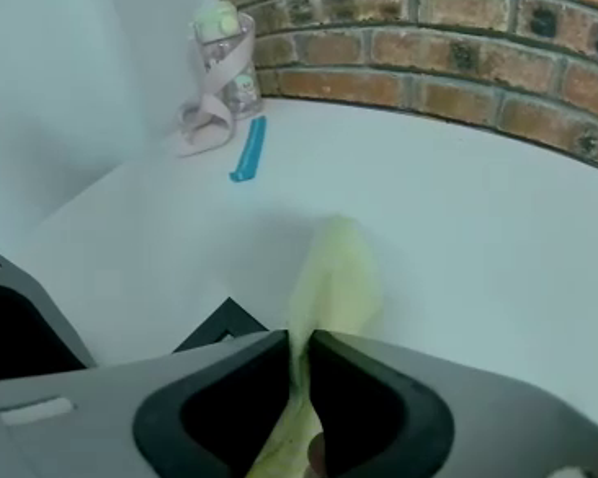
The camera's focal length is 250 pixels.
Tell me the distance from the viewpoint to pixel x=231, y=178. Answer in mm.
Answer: About 252 mm
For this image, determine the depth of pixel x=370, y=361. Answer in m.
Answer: About 0.080 m
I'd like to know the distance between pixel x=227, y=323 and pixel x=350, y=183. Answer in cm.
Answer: About 15.8 cm
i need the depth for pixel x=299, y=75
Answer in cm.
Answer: About 36.4 cm
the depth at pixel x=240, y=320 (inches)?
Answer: About 5.3 in
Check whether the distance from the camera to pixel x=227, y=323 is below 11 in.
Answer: Yes
